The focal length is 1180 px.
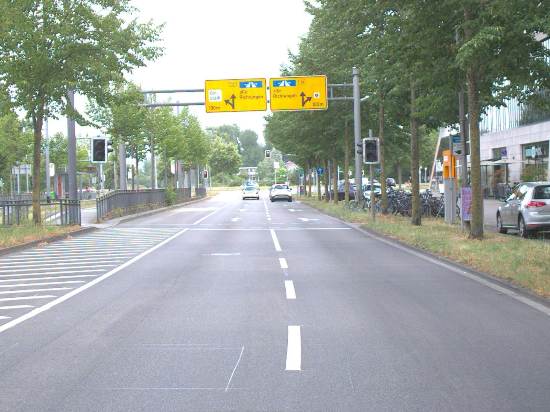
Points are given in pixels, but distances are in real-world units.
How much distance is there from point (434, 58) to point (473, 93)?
4.74ft

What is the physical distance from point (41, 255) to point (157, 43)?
44.3 feet

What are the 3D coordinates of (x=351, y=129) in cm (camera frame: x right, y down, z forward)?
(435, -433, 6718)

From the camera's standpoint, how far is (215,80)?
61.0 metres

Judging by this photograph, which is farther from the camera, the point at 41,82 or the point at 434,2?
the point at 41,82

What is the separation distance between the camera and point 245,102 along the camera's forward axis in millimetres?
61496

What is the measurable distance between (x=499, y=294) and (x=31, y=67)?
2159cm

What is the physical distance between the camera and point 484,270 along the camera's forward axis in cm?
1955

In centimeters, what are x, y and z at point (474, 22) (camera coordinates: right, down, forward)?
(487, -445, 2884)

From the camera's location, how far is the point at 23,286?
1763cm

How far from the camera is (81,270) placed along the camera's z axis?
69.2 feet

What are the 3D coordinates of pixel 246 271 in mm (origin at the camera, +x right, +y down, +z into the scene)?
(-495, 1130, 20293)

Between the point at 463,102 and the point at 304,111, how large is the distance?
34221 millimetres

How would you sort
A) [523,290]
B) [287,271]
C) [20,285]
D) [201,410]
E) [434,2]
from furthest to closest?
[434,2] > [287,271] > [20,285] > [523,290] > [201,410]

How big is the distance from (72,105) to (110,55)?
340 cm

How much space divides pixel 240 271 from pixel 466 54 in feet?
39.1

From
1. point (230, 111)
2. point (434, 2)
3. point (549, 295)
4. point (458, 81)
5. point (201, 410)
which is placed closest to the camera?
point (201, 410)

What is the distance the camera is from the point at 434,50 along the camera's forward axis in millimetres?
30111

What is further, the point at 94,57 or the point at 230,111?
the point at 230,111

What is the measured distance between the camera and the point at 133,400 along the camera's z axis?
8.25 metres

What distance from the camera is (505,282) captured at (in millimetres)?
17458

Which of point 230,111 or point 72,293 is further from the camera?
point 230,111

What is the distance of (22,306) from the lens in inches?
578
